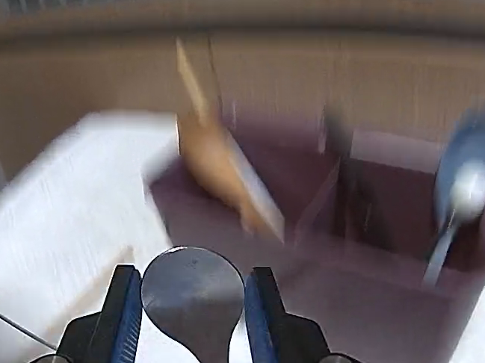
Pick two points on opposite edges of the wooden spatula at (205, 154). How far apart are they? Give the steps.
Physical span ≈ 3.5 cm
Opposite edges: (186, 166), (233, 139)
Span in pixels = √((233 - 186)² + (166 - 139)²) = 54 px
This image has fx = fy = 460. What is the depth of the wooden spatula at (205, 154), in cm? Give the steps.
Distance from the camera = focal length · physical span / span in pixels = 460 · 3.5 / 54 = 29.8 cm
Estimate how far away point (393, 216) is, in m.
0.252
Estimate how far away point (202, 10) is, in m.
0.433
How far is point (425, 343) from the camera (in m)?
0.194
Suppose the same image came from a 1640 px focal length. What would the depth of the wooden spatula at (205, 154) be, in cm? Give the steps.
Distance from the camera = focal length · physical span / span in pixels = 1640 · 3.5 / 54 = 106.3 cm
